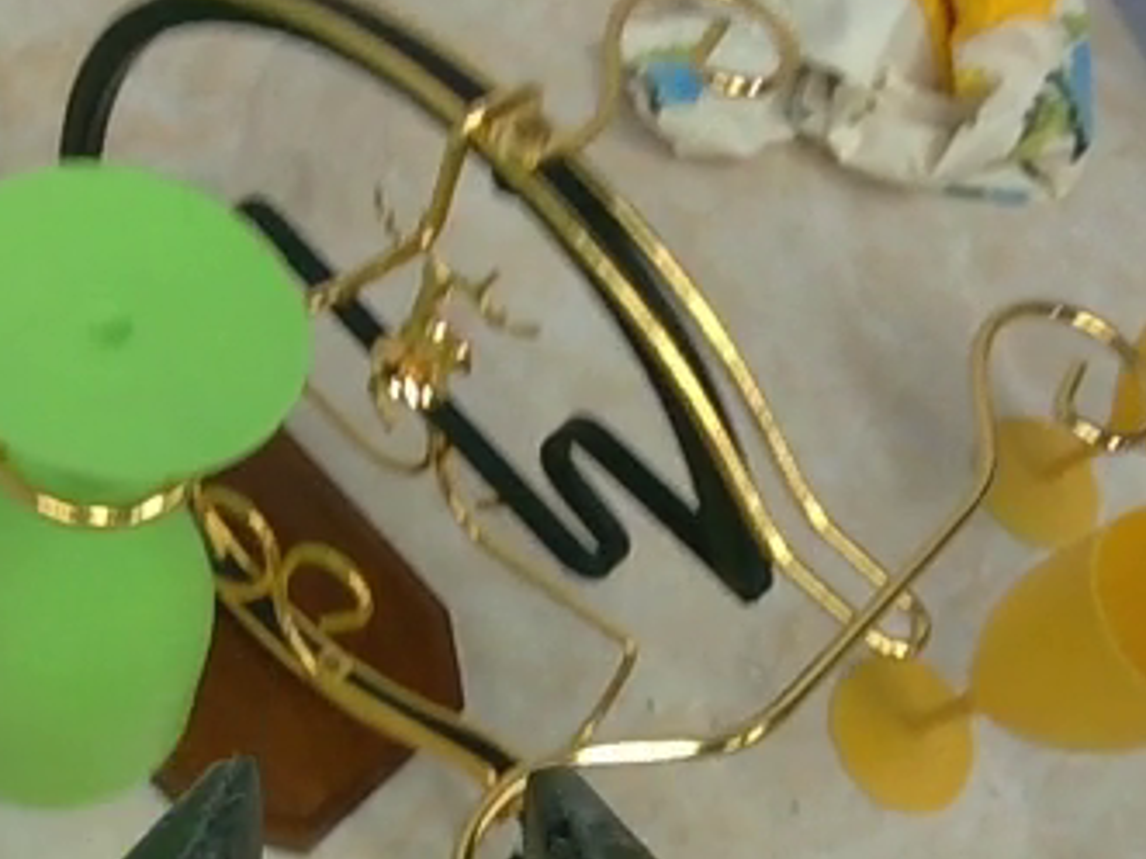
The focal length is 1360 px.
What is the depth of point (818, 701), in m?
0.606
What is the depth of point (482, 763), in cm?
46.9
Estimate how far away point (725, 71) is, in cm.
66.4
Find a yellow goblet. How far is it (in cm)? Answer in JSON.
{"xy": [1099, 642], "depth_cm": 45.2}
